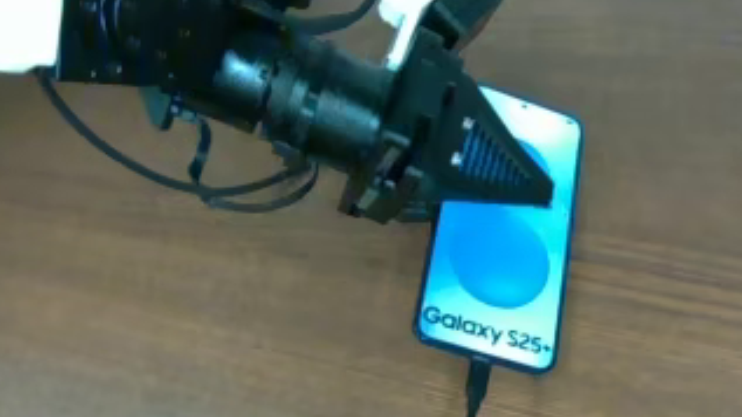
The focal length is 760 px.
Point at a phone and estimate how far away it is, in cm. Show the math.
Location: (502, 242)
Endpoints: (441, 215), (570, 243)
Size in pixels = √((570 − 441)² + (243 − 215)²) = 132 px
Actual size ≈ 7.1 cm
Depth = focal length × actual size / size in pixels = 760 × 7.1 / 132 = 40.9 cm
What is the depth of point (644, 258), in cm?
40.4
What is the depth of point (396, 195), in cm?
38.5
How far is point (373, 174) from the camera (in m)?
0.38
